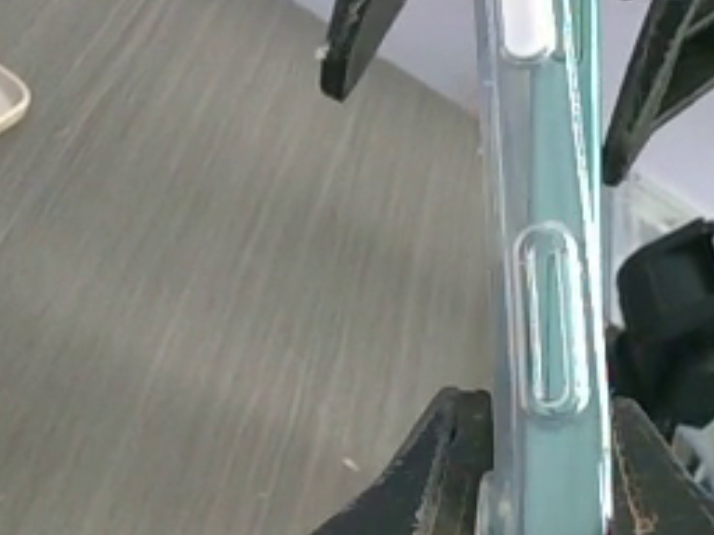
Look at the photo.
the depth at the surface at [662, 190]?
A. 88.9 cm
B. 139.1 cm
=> A
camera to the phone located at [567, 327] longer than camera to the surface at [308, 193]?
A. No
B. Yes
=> A
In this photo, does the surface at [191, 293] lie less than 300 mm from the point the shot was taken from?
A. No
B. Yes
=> A
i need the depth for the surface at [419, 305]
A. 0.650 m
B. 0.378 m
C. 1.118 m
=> A
